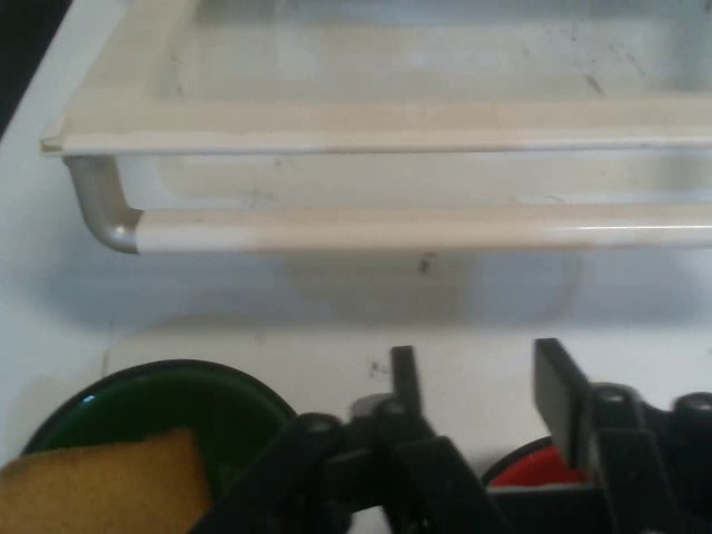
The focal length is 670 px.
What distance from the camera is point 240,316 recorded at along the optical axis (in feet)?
1.318

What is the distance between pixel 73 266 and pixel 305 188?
14.9 centimetres

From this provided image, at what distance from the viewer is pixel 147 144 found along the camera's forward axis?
0.844 ft

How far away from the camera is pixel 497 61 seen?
45.0cm

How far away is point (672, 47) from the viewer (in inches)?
17.71

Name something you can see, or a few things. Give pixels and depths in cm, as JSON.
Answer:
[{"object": "block", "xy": [105, 484], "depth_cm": 31.8}, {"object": "red bowl", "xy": [518, 472], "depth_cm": 30.7}, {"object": "door handle", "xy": [424, 227], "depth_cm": 27.9}, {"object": "green bowl", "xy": [167, 396], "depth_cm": 33.9}]

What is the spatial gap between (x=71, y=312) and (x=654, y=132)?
0.328m

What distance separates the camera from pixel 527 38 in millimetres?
454

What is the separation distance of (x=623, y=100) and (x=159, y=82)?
0.652ft

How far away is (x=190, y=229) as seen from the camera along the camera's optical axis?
286 millimetres

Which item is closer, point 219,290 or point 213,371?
point 213,371

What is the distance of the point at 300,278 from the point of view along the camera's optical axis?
409mm

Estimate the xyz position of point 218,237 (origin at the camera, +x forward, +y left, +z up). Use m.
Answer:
(0.283, 0.058, 0.012)

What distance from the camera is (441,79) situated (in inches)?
17.58

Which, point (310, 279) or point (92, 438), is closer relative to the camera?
point (92, 438)

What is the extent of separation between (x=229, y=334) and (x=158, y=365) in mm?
69

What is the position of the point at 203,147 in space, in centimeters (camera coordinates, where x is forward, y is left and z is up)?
(25.7, 5.9, 4.5)

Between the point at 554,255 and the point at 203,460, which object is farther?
the point at 554,255
